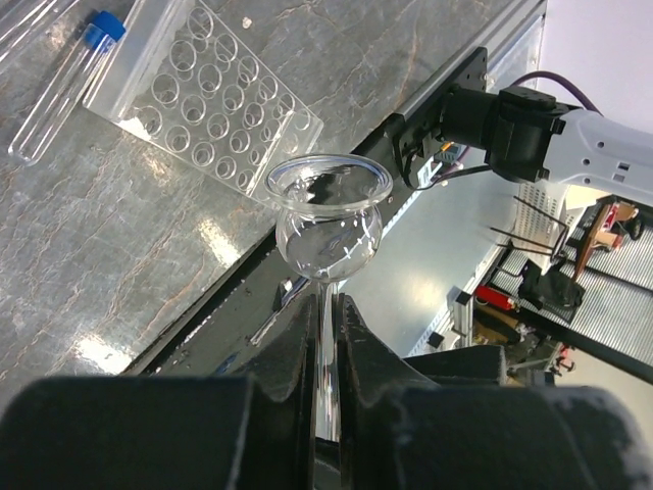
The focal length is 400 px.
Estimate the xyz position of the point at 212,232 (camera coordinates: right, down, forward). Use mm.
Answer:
(-91, -11, 303)

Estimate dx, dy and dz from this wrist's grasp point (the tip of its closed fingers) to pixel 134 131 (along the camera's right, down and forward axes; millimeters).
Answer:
(-100, -78, 54)

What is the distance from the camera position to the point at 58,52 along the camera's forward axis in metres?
0.190

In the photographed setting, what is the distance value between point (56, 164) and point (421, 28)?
352 mm

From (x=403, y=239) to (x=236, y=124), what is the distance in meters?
0.336

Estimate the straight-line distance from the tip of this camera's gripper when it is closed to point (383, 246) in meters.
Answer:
0.371

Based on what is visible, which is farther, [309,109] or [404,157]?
[404,157]

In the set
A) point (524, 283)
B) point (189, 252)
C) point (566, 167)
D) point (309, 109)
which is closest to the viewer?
point (189, 252)

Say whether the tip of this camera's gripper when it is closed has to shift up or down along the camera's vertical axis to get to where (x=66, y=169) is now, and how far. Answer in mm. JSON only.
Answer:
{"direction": "up", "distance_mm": 60}

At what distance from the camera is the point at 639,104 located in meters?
0.622

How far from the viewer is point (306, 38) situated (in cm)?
29.8

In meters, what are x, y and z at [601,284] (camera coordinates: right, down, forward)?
(2.268, 0.318, 3.340)

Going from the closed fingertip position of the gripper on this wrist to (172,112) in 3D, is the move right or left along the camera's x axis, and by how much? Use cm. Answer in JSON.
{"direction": "left", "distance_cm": 8.6}

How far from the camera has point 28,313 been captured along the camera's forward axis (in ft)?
0.740

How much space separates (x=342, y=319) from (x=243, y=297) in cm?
26.0

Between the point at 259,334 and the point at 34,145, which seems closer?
the point at 34,145

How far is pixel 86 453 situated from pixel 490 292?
3.911m

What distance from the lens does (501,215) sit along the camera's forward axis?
0.864 m

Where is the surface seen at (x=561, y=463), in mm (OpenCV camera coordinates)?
(17, 16, 29)

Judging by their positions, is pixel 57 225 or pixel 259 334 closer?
pixel 57 225

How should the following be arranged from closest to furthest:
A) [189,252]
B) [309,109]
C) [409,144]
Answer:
[189,252] → [309,109] → [409,144]

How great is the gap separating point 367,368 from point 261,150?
25.3 centimetres

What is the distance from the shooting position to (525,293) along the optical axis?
11.285 ft

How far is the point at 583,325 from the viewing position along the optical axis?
3353 millimetres

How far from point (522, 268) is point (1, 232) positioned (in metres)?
3.964

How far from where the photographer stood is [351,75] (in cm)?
34.9

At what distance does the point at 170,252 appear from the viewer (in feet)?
0.924
